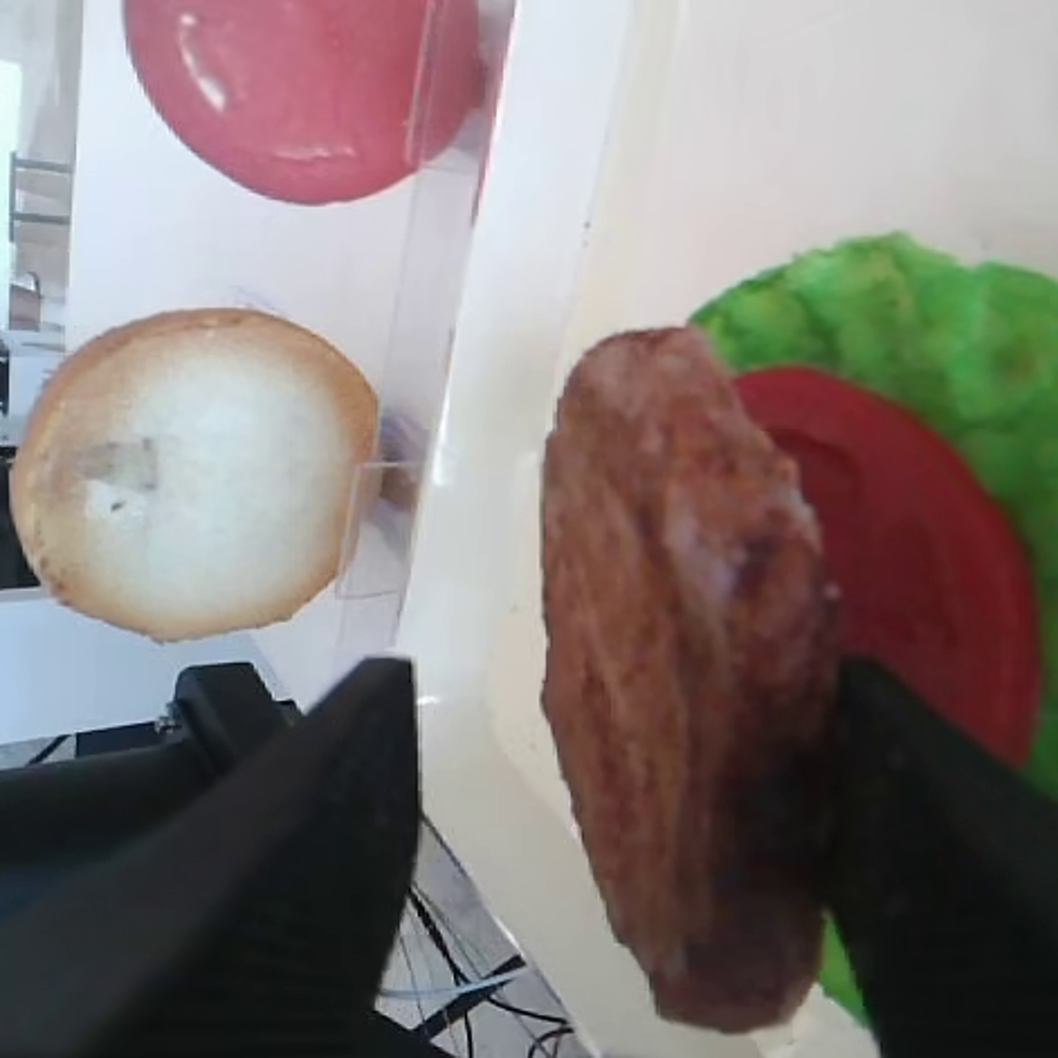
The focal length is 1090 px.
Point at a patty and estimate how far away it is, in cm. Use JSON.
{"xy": [681, 675], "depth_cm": 11.4}
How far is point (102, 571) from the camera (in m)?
0.28
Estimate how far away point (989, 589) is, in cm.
14.2
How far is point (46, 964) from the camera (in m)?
0.06
